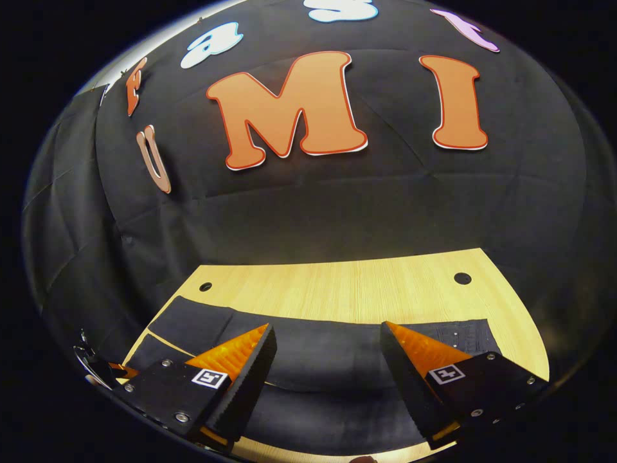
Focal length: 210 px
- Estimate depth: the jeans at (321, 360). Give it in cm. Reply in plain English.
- 34.6cm from the camera.
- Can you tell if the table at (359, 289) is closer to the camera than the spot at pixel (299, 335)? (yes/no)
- No
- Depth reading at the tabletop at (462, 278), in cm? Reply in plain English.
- It's about 46.7cm away.
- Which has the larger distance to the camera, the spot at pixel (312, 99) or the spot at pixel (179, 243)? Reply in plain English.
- The spot at pixel (179, 243) is farther.
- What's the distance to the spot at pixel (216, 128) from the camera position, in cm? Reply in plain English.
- The camera is 42.8cm from the spot at pixel (216, 128).
